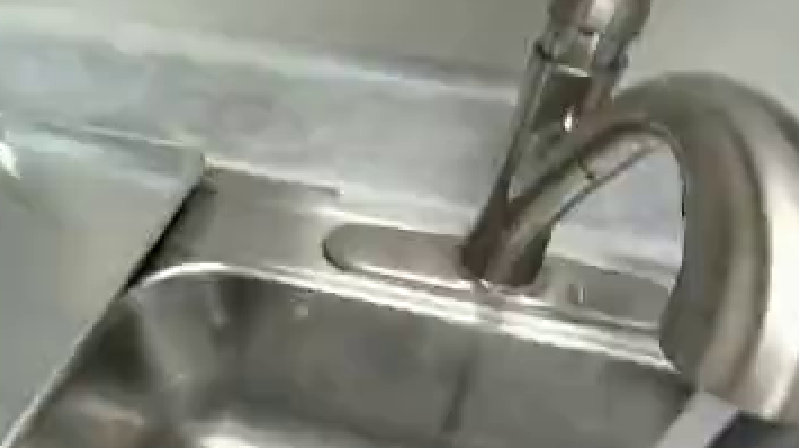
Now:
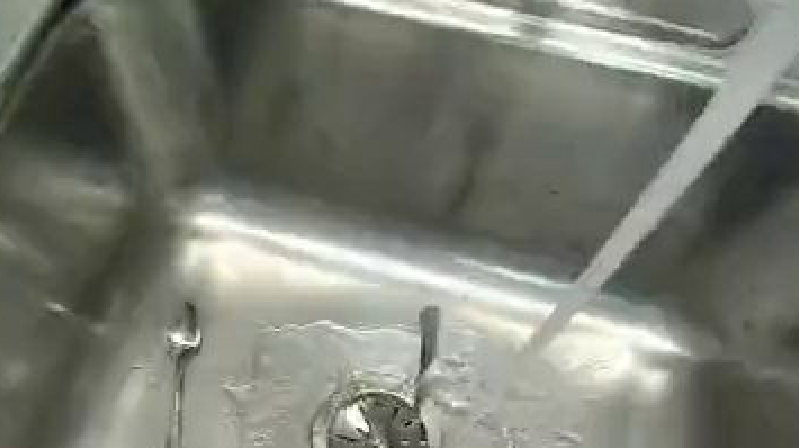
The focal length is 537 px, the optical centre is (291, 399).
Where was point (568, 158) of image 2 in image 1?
[542, 411]
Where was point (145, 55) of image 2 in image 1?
[175, 325]
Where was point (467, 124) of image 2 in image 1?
[450, 382]
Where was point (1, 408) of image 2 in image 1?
out of view
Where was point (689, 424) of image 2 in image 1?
out of view
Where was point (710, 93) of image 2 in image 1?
[656, 372]
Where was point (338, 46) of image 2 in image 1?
[338, 324]
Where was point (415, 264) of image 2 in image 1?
out of view
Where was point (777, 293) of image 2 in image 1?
out of view
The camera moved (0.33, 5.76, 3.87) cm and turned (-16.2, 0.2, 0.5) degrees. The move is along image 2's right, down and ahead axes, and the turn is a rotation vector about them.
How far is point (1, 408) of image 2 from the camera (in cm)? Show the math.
Match in image 1: out of view, so can't triangulate
Estimated depth ≈ 35.9 cm
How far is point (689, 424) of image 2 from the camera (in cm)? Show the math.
Match in image 1: out of view, so can't triangulate
Estimated depth ≈ 43.9 cm
